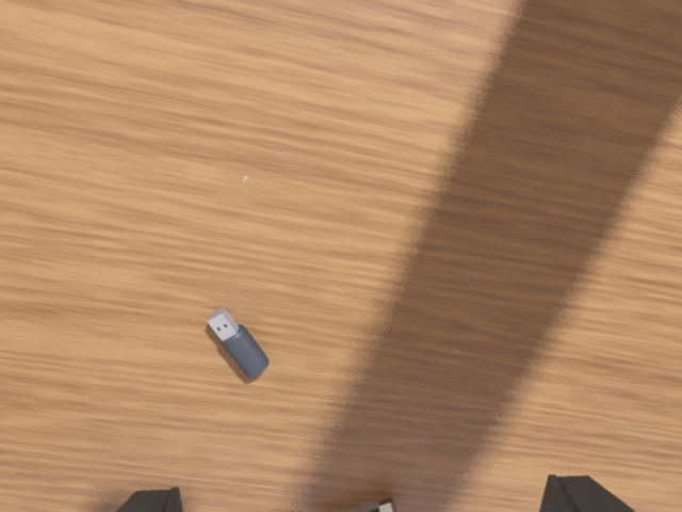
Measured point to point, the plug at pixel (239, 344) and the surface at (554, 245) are 6 inches apart.
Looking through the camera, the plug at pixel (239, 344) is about 9 inches away.
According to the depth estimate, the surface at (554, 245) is 9 inches from the camera.
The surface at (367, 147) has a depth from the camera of 8 inches.
